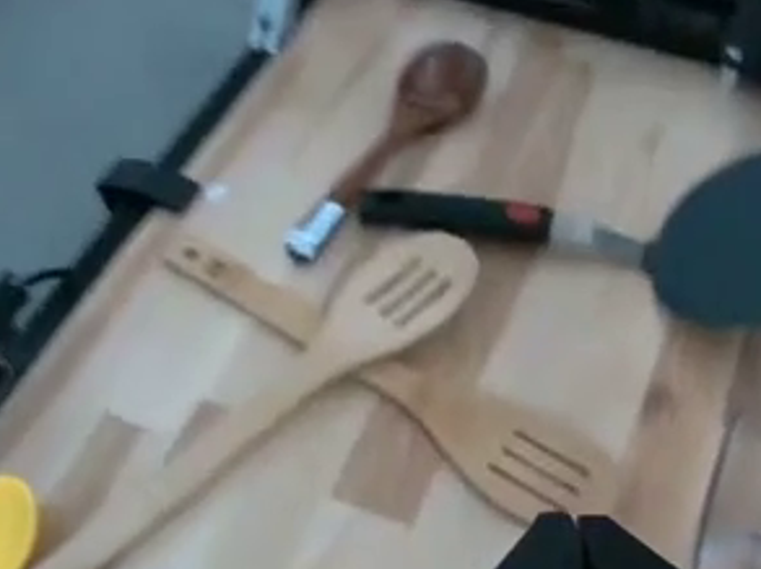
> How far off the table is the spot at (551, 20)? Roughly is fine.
0 millimetres
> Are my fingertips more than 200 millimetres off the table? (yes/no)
Yes
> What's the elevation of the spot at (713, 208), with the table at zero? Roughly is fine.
26 millimetres
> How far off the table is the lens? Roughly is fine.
396 millimetres
